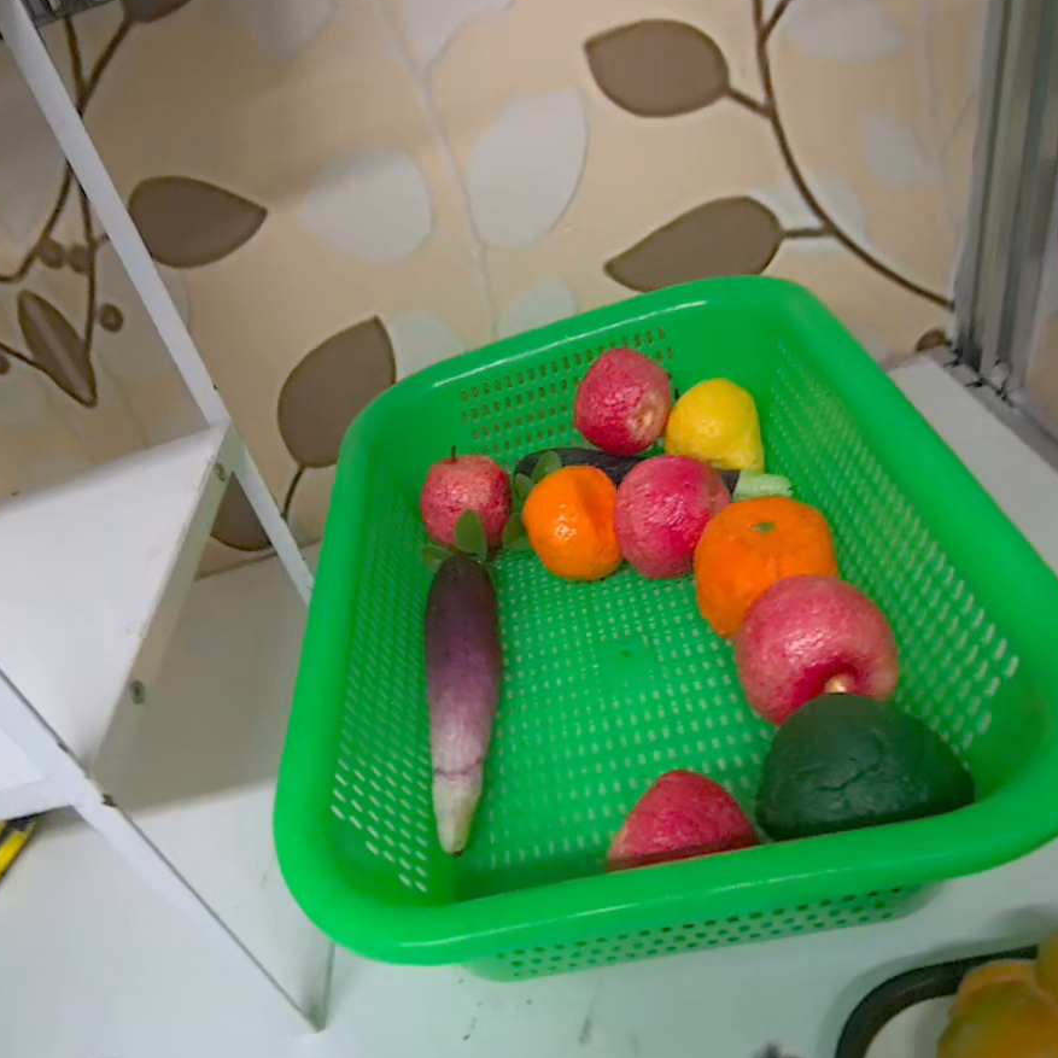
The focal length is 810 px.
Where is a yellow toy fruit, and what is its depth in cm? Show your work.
Location: (714, 418)
Endpoints: (669, 419), (759, 427)
Span in pixels = √((759 − 669)² + (427 − 419)²) = 90 px
True span ≈ 4.9 cm
Distance from the camera = focal length × true span ÷ span in pixels = 810 × 4.9 ÷ 90 = 44.1 cm
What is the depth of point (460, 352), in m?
0.556
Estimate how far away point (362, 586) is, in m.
0.396
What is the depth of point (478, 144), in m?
0.479
